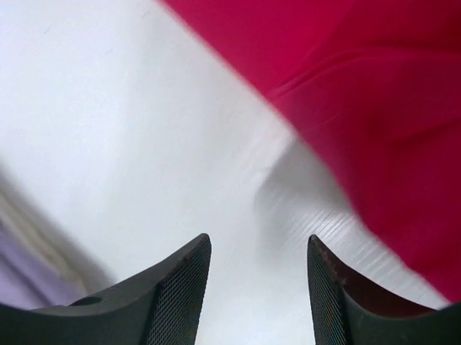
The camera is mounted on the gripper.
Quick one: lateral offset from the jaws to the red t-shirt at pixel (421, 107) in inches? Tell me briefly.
Roughly 2.7 in to the right.
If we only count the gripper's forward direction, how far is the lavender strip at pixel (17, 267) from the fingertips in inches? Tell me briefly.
1.4 in forward.
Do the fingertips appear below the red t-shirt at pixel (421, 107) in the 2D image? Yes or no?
Yes.
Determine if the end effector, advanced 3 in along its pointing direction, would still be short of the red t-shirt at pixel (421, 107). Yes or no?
No.
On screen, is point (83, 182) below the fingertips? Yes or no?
No.
